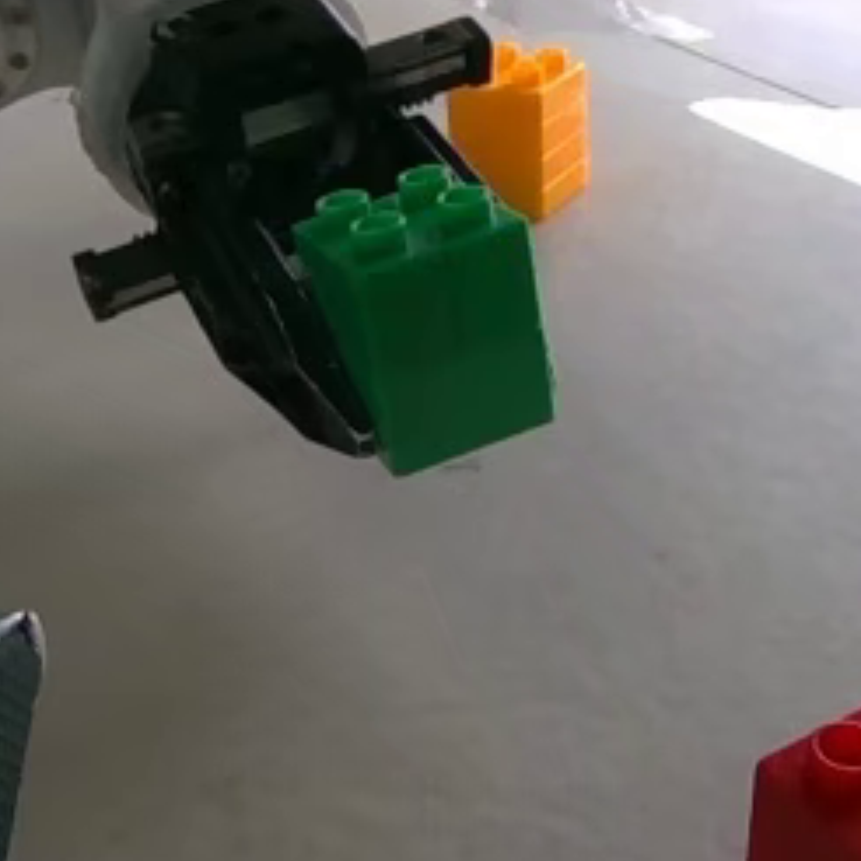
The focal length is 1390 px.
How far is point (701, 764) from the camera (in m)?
0.21
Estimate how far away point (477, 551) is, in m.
0.26
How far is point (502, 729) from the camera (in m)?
0.22
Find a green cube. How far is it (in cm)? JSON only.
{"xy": [418, 271], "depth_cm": 22.0}
